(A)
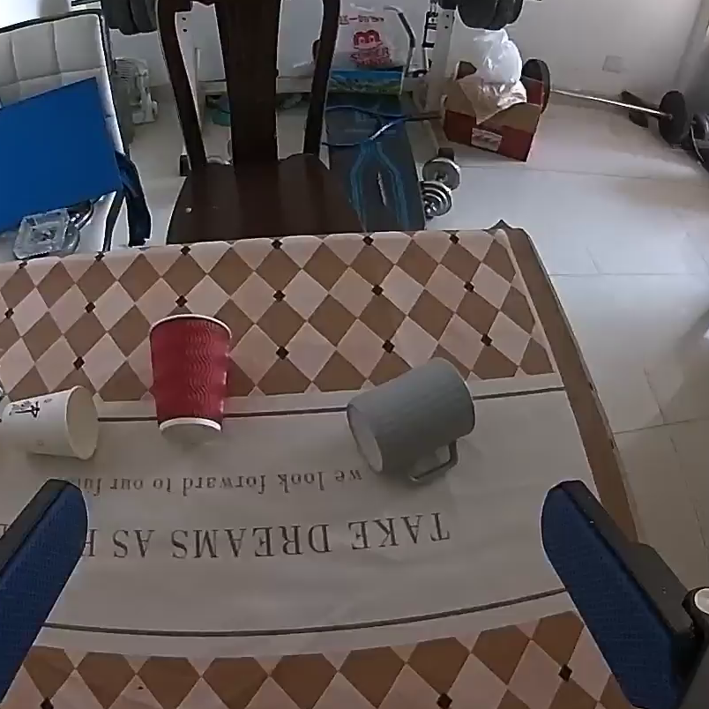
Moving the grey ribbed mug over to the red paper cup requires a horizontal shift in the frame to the left.
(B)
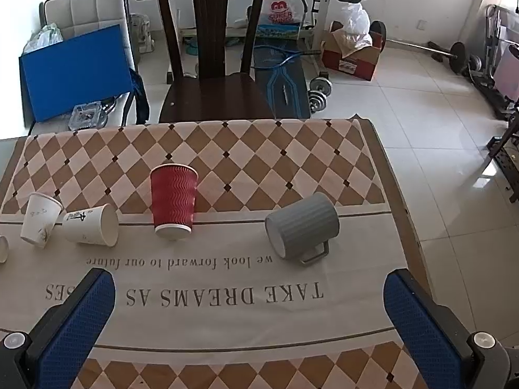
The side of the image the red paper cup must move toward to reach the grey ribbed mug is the right.
